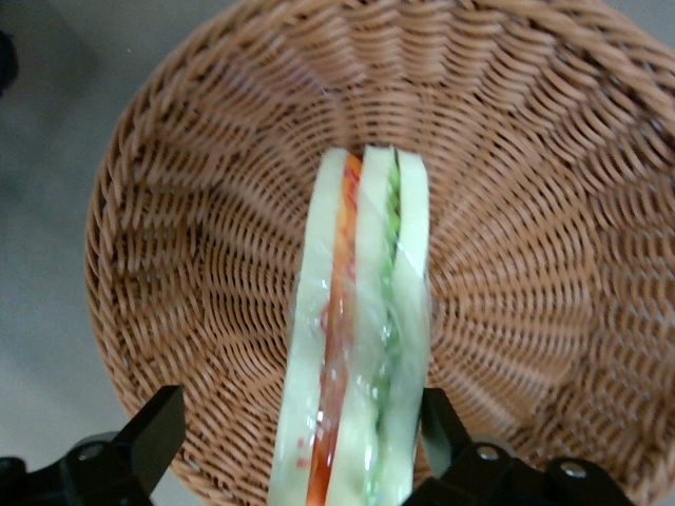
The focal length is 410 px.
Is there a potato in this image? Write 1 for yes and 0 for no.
0
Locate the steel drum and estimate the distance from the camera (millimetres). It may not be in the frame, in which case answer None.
None
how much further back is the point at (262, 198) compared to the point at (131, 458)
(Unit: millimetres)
113 mm behind.
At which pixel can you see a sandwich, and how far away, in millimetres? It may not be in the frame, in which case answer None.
(359, 349), 145 mm
